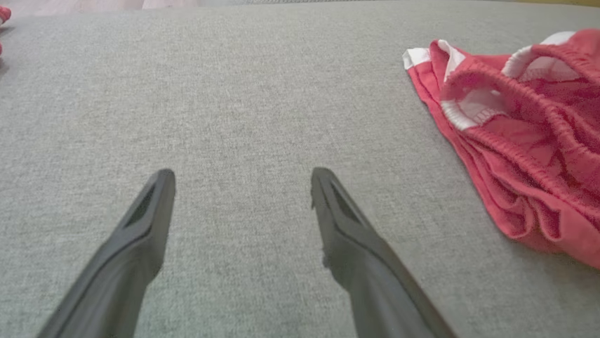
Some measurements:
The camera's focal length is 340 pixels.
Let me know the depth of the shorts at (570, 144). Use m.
around 0.16 meters
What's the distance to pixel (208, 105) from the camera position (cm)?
around 20 centimeters
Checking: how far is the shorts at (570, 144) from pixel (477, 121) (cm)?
around 4 centimeters
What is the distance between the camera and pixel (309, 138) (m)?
around 0.19 meters
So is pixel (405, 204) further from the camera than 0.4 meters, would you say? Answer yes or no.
no
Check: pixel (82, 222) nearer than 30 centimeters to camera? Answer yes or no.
yes
